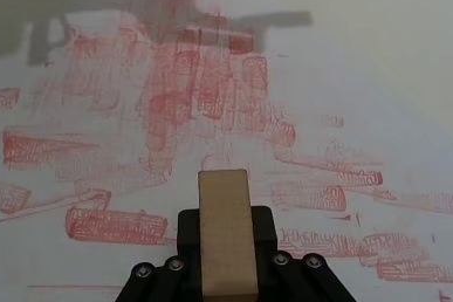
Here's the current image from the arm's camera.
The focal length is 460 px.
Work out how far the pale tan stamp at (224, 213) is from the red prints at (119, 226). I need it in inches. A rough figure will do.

Looks like 2 in.

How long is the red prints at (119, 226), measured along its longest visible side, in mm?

It measures roughly 42 mm.

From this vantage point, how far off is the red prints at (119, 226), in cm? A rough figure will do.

Looks like 19 cm.

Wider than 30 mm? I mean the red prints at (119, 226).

No

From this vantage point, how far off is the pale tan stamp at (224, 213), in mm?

152 mm or so.

